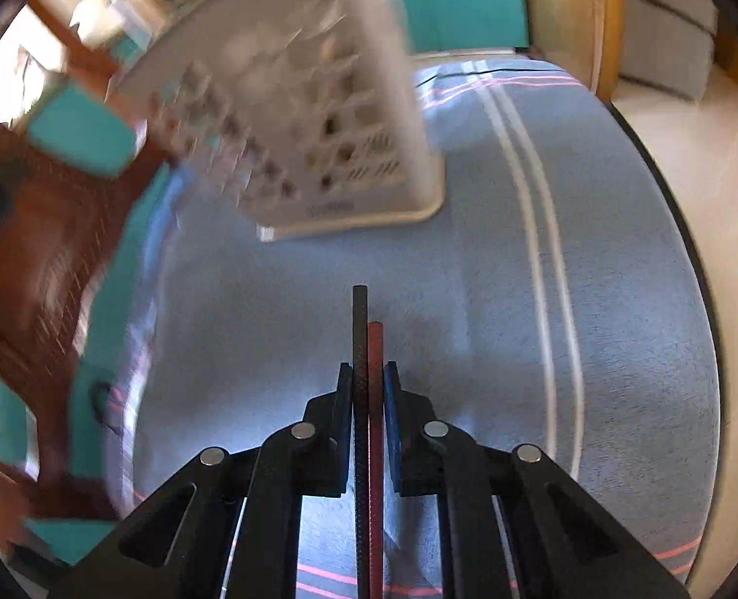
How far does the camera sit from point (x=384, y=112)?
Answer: 0.109 metres from the camera.
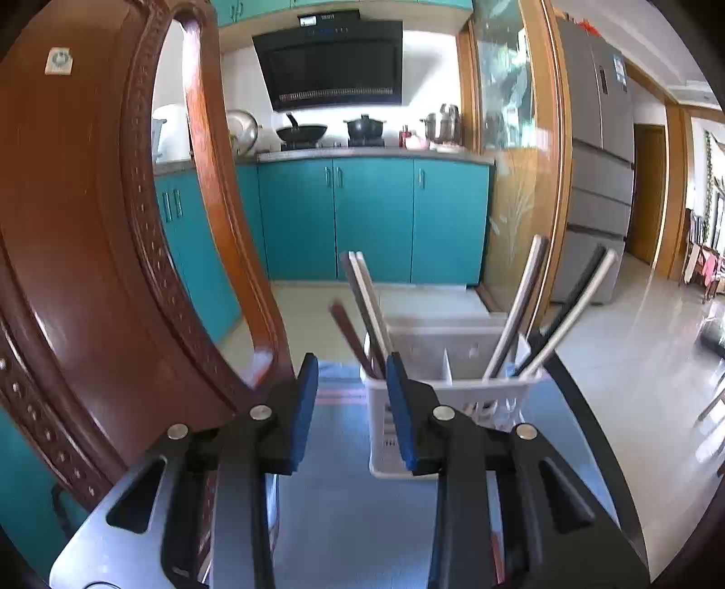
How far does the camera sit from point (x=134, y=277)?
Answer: 0.140 metres from the camera.
